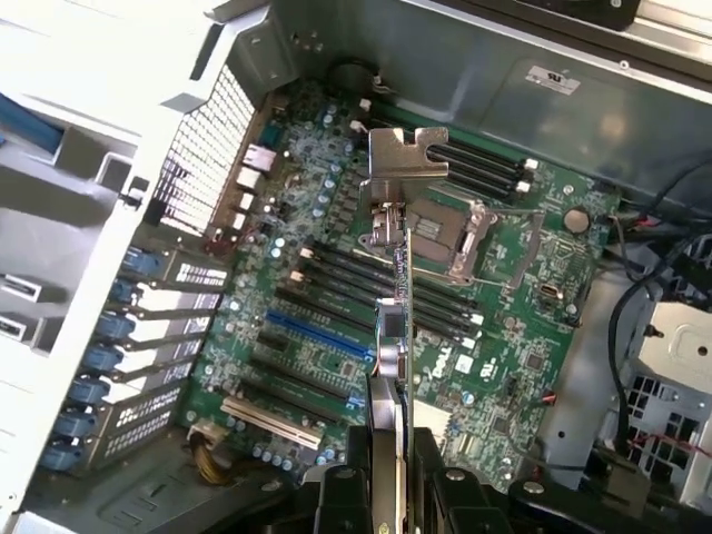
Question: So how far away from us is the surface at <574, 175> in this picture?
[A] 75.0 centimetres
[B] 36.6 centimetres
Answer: B

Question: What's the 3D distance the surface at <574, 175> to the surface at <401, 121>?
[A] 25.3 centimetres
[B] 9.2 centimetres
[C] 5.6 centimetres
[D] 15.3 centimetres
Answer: D

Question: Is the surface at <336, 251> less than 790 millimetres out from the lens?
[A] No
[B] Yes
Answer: B

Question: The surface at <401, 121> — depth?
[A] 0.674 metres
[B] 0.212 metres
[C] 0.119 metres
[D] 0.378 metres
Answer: D

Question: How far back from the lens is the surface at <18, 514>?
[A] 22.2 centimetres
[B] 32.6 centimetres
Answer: A

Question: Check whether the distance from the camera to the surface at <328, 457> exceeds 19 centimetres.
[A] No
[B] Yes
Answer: B

